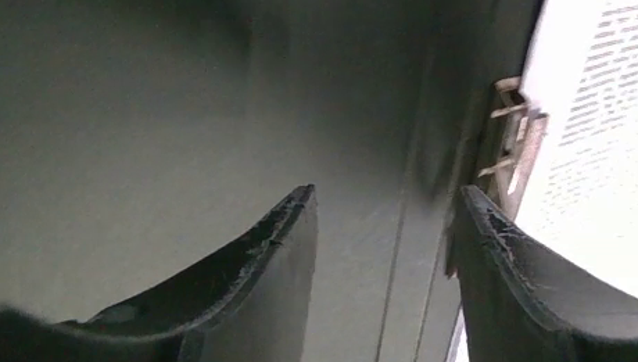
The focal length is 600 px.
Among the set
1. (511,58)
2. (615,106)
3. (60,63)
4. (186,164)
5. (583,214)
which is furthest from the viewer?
(583,214)

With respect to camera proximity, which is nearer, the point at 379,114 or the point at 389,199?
the point at 379,114

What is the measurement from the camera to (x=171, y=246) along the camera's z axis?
0.603 ft

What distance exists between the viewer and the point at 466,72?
0.183 meters

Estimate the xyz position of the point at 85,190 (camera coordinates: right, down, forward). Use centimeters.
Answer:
(-5.8, 0.2, 15.9)

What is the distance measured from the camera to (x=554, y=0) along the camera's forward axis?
0.176 metres

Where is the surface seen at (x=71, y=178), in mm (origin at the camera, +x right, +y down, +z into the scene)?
(-60, -1, 155)

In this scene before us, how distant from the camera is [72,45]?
0.133 m

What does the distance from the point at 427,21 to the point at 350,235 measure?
0.083 meters

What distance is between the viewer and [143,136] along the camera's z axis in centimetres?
15.5

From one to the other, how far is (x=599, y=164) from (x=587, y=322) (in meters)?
0.210

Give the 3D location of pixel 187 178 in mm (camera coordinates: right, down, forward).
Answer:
(-35, -1, 169)

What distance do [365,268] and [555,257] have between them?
140mm

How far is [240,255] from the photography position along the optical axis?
10.0cm

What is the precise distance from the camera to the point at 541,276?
0.278 feet

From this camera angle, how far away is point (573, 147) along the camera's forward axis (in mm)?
233

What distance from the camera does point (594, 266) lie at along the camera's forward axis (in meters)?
0.316

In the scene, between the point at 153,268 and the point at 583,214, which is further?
the point at 583,214

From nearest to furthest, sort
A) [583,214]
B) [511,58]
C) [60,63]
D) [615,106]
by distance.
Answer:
[60,63] < [511,58] < [615,106] < [583,214]

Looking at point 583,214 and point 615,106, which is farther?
point 583,214

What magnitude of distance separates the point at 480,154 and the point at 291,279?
126mm

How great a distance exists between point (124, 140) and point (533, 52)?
5.02 inches

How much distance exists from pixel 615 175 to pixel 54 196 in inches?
8.93
